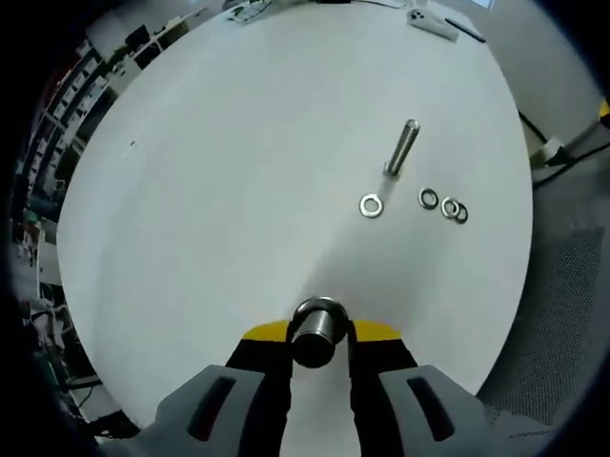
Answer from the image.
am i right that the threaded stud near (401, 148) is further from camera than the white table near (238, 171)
no
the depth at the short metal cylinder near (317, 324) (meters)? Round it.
~0.09 m
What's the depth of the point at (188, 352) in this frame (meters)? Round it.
~0.14 m
